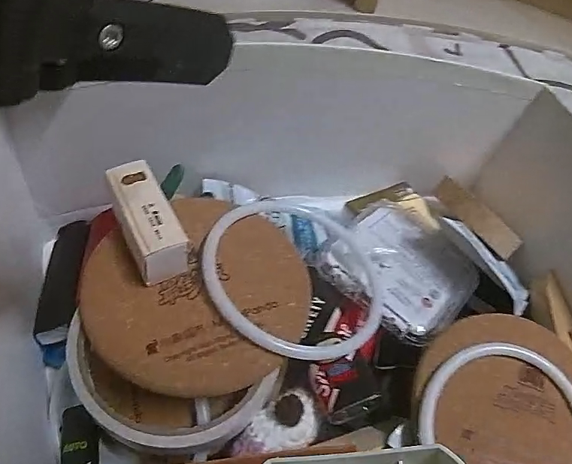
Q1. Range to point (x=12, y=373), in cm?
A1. 15.9 centimetres

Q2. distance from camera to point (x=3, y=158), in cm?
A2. 18.6 centimetres

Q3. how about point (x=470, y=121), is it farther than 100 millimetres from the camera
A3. Yes

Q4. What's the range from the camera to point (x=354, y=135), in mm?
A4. 265 millimetres

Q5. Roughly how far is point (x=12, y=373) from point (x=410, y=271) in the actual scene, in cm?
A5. 19.6 centimetres

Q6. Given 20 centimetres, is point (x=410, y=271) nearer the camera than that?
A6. No

